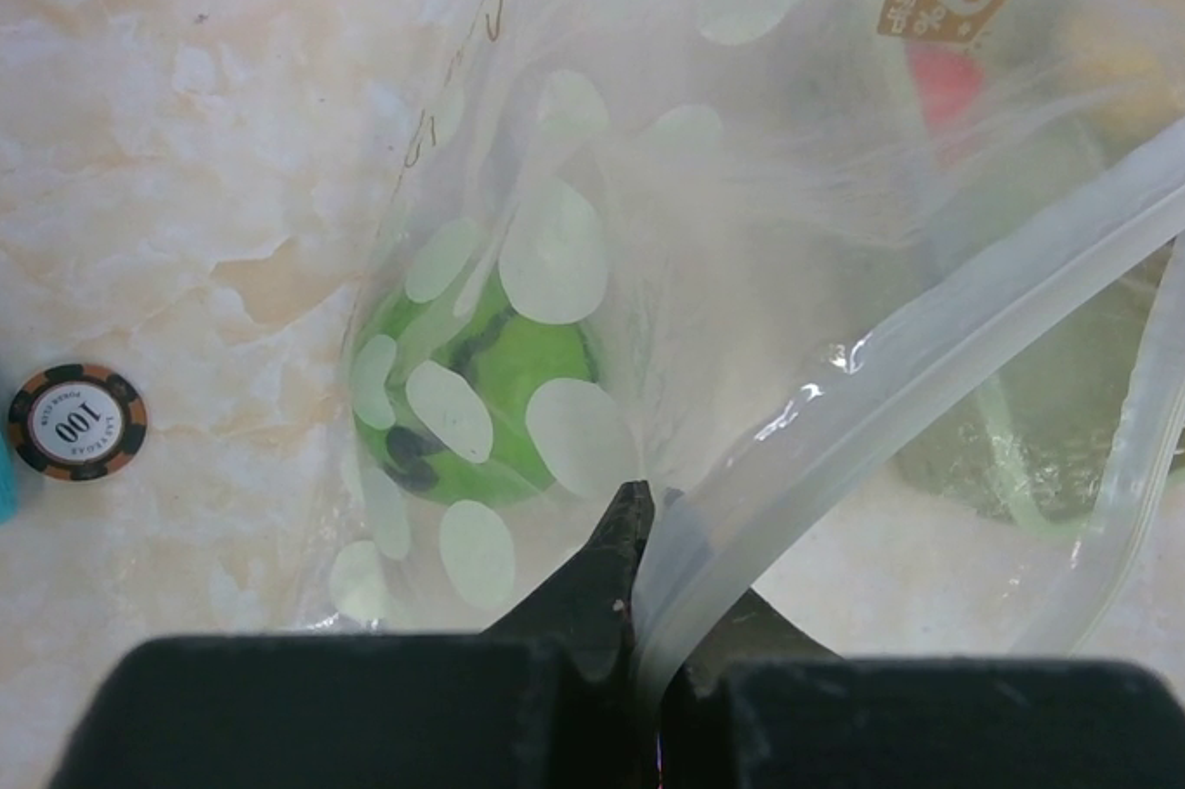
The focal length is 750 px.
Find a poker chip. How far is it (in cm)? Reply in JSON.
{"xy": [78, 411], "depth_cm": 25.2}
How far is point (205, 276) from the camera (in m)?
0.265
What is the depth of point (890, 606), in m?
0.337
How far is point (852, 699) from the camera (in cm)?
3.2
